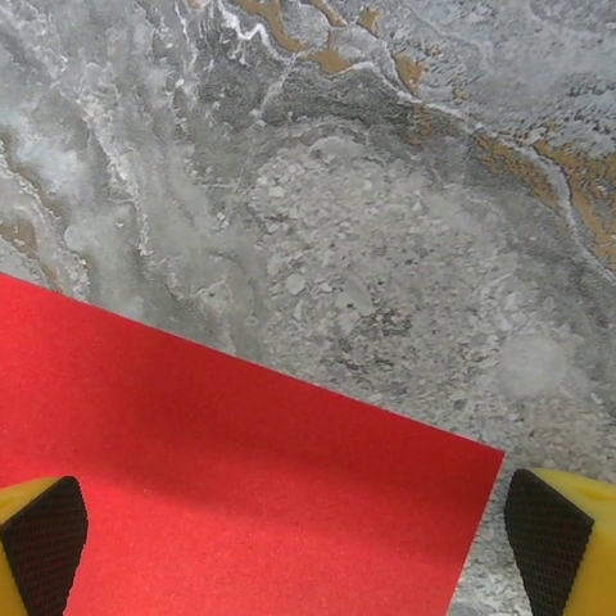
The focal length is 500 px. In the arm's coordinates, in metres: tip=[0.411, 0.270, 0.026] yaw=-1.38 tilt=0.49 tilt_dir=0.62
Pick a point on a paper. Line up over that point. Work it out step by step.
Paper: pixel (172, 489)
Where the gripper would land: (305, 479)
Gap right in the picture ≈ -0.029 m
Gap up in the picture ≈ -0.004 m
Picture right, in the arm's axes = (cos(yaw), sin(yaw)) = (cos(-1.38), sin(-1.38)) = (0.190, -0.982)
Picture up, in the arm's axes = (-sin(yaw), cos(yaw)) = (0.982, 0.190)
Move = gap right × picture right + gap up × picture up = -0.029 × (0.190, -0.982) + (-0.004) × (0.982, 0.190) = (-0.009, 0.028) m
Target = tip + move = (0.411, 0.270) + (-0.009, 0.028) = (0.402, 0.298) m
Length of the move = √((-0.009)² + 0.028²) = 0.029 m
Lined up already (within 0.02 m)? 0.029 ≥ 0.02, so no
